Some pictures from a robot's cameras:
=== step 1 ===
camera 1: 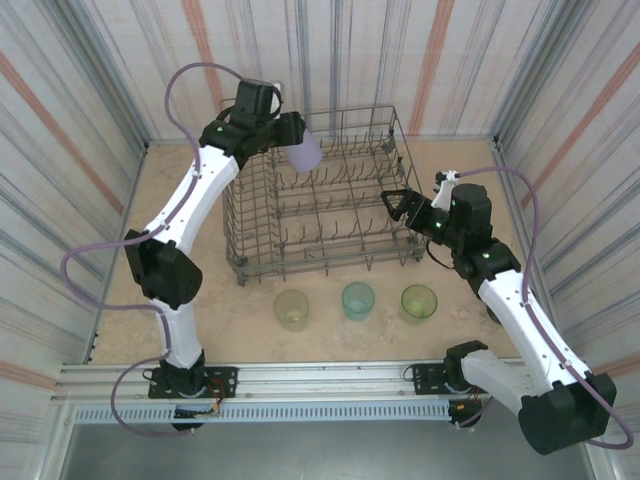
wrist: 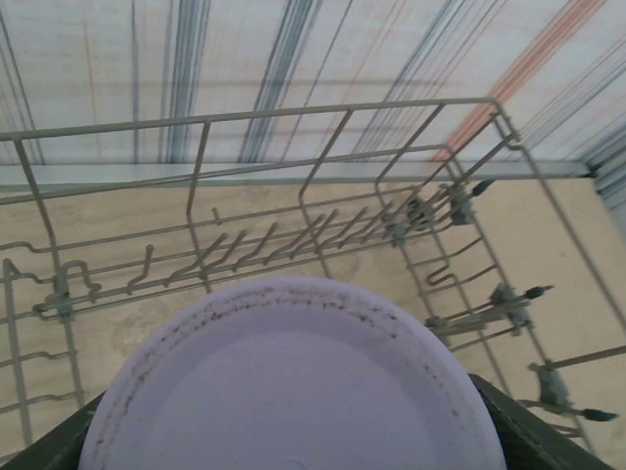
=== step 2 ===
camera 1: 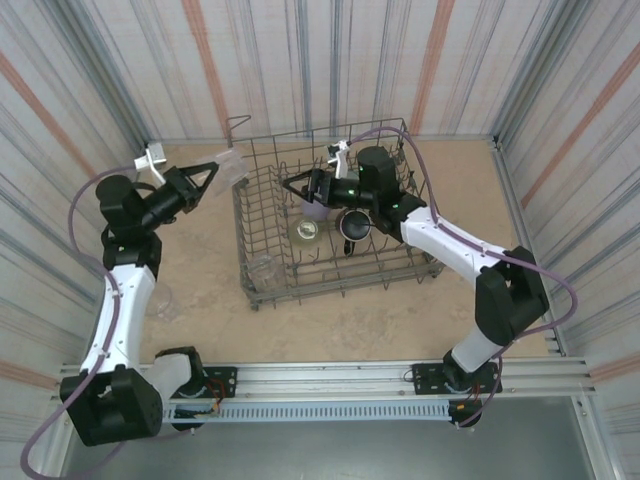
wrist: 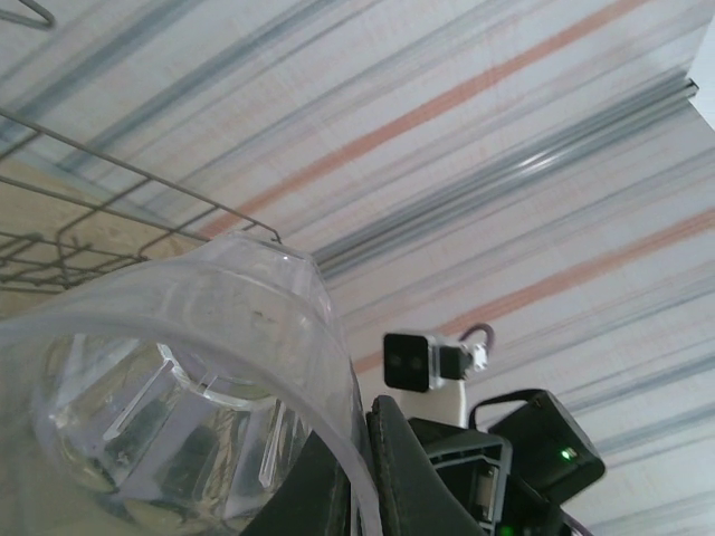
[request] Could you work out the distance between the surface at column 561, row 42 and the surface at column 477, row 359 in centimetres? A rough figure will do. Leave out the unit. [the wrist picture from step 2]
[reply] 58
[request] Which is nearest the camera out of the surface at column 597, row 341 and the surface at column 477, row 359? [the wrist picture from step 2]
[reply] surface at column 477, row 359
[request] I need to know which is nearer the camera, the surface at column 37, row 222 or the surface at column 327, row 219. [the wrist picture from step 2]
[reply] surface at column 37, row 222
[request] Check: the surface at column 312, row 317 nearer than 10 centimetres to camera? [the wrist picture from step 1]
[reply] yep
